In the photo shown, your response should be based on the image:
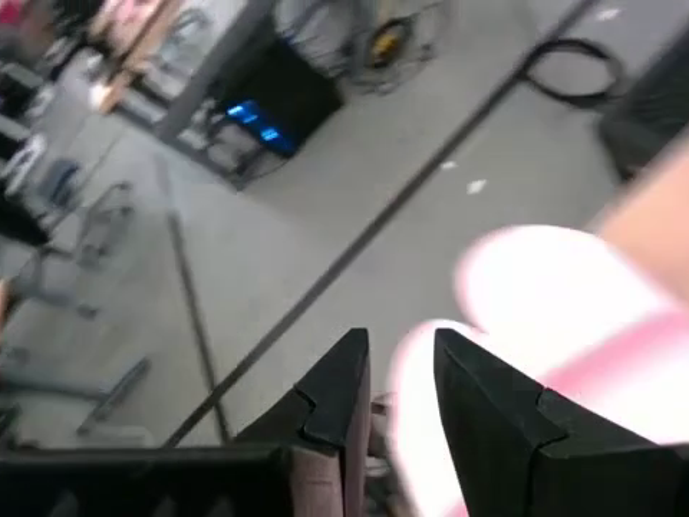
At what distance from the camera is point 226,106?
7.147 feet

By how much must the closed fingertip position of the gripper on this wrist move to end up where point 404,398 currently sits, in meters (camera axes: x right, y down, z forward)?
(0.030, 0.080, 0.221)

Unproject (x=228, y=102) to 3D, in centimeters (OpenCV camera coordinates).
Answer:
(-53.3, -72.0, 216.4)

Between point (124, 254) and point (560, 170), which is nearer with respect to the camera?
point (560, 170)

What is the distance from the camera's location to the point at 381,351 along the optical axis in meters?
1.618

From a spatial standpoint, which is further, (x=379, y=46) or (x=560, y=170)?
(x=379, y=46)

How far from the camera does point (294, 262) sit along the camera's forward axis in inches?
83.66

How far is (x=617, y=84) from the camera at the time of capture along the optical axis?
1.345 metres

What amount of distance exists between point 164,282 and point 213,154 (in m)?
0.841

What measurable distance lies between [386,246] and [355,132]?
686mm

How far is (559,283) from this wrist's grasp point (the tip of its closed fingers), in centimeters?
19.9

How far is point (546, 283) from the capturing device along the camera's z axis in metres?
0.278

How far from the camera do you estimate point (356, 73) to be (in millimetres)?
2363

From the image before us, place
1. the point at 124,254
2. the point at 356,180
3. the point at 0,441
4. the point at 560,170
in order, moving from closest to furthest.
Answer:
the point at 560,170
the point at 356,180
the point at 0,441
the point at 124,254

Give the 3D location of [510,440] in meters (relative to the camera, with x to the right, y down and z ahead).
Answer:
(0.023, 0.025, 0.063)

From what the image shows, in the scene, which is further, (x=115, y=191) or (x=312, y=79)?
(x=115, y=191)

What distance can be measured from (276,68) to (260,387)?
142.2 centimetres

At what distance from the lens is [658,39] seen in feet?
4.523

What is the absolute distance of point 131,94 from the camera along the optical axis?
2.397 metres

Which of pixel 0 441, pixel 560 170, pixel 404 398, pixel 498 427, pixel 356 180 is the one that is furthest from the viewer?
pixel 0 441

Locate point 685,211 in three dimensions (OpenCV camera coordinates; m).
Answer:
(0.218, -0.030, 0.289)

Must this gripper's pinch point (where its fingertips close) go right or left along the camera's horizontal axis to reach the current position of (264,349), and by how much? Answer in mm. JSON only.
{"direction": "left", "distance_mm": 359}

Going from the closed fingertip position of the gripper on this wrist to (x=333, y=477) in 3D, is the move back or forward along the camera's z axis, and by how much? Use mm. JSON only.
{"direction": "back", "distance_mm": 53}

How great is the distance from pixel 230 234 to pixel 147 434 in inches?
43.85

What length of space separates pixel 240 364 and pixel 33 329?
2.950m

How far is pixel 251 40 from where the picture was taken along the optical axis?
2.134 m

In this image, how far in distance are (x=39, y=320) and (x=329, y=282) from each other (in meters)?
3.378
